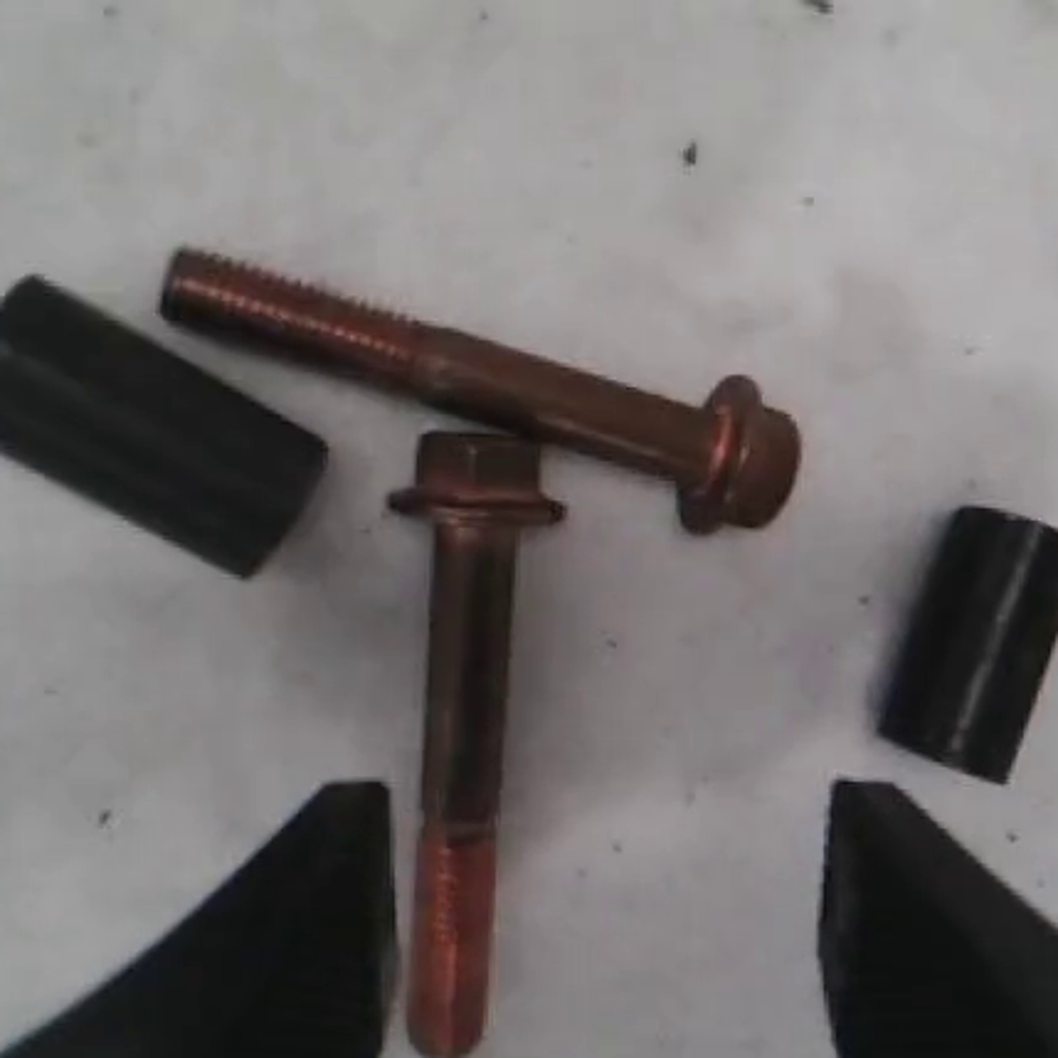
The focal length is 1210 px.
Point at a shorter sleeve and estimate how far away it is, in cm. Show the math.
Pixel: (985, 639)
Edge pixels: (936, 760), (1022, 515)
Size in the image = √((1022 - 936)² + (760 - 515)²) = 260 px
Actual size ≈ 3.4 cm
Depth = focal length · actual size / size in the image = 1210 · 3.4 / 260 = 15.8 cm
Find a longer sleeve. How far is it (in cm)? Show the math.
Pixel: (129, 425)
Edge pixels: (97, 502), (174, 356)
Size in the image = √((174 - 97)² + (502 - 356)²) = 165 px
Actual size ≈ 1.7 cm
Depth = focal length · actual size / size in the image = 1210 · 1.7 / 165 = 12.5 cm
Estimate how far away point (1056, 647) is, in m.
0.180
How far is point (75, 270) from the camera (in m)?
0.134
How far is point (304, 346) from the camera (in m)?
0.133
